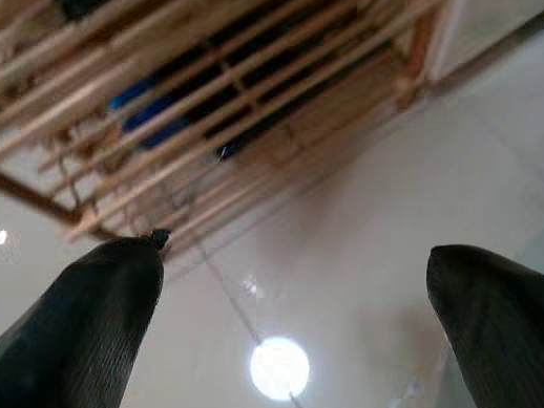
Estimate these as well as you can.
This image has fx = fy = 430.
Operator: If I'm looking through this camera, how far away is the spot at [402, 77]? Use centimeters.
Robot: Around 77.3 centimeters.
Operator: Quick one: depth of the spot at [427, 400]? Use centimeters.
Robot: Around 65.5 centimeters.
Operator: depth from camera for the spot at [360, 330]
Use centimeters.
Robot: Around 70.2 centimeters.
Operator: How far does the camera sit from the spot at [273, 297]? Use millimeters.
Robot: Around 738 millimeters.
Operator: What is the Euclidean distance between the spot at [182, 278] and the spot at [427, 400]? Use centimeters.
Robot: Around 45.2 centimeters.
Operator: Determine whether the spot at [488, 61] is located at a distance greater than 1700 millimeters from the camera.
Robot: No.
